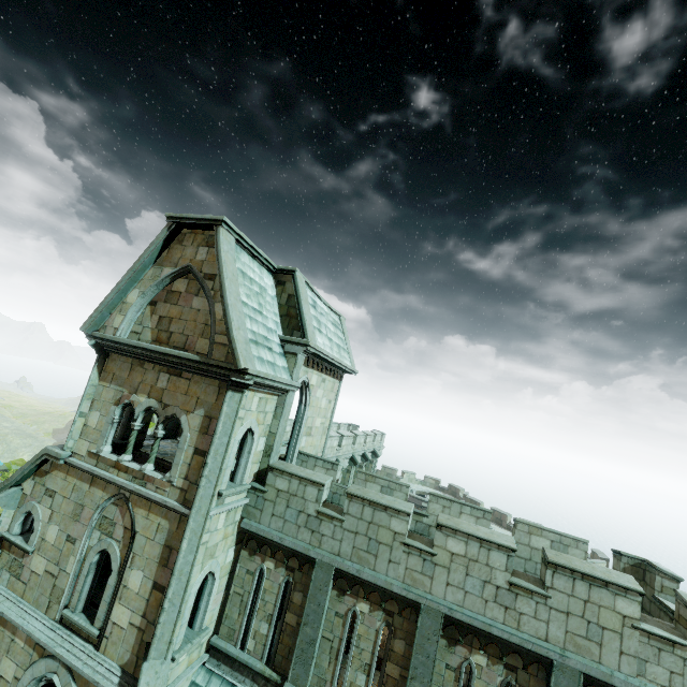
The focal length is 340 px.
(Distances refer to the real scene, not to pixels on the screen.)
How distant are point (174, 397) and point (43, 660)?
790 cm

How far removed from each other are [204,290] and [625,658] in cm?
1458

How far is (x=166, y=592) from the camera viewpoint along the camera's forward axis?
29.8 feet

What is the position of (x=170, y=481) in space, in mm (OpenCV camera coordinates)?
(-5039, 4009, 9984)

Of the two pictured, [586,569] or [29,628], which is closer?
[586,569]

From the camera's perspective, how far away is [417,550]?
978cm

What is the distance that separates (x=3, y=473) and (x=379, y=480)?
5038cm

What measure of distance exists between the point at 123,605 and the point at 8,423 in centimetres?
8935

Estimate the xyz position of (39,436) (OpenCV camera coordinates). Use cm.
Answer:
(-6274, 1914, 7081)

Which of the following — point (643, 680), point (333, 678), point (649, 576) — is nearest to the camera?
point (643, 680)

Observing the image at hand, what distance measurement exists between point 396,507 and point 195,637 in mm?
7143

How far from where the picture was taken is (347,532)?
10.4m

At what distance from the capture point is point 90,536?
10508mm

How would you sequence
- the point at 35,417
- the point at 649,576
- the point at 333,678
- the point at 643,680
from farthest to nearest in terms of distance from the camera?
the point at 35,417
the point at 649,576
the point at 333,678
the point at 643,680

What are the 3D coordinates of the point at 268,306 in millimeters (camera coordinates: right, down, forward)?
(-2827, -1403, 13016)

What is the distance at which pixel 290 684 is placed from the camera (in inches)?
389

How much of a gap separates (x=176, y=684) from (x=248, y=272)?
40.7ft

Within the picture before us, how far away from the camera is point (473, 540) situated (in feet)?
30.9

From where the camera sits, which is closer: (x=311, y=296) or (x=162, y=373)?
(x=162, y=373)

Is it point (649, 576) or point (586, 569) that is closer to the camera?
point (586, 569)

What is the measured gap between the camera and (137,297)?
11.6 m

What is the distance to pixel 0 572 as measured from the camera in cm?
1112

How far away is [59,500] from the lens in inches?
437
